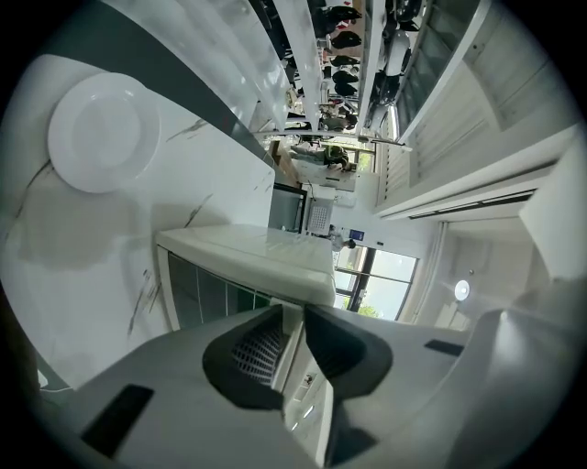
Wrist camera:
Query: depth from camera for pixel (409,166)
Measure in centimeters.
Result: 216.7 centimeters.
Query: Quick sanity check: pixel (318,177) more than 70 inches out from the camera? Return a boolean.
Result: True
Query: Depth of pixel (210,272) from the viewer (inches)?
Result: 5.4 inches.
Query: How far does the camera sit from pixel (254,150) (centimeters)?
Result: It's about 160.4 centimeters away.
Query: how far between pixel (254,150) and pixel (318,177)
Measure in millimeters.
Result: Just about 2982 millimeters.
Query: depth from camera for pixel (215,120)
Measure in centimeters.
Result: It's roughly 85.9 centimeters from the lens.
